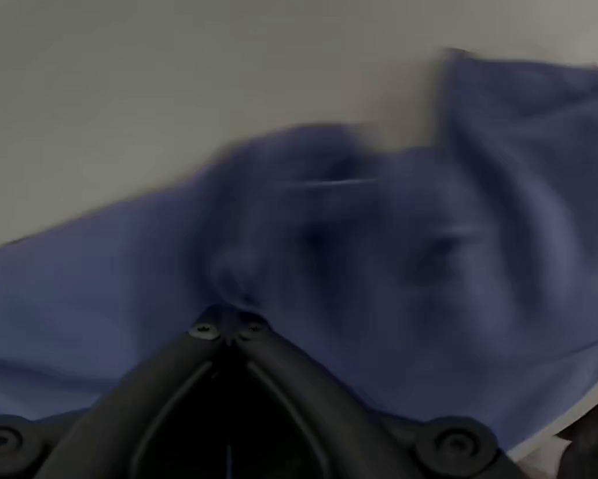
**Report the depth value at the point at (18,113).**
The point at (18,113) sits about 16.9cm away.

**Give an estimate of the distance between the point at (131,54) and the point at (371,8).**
They're about 15.7cm apart.

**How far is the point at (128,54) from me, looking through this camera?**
It's about 16.9cm away.

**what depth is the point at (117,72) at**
That's 16.6cm.

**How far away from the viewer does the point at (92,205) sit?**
About 14.8cm.

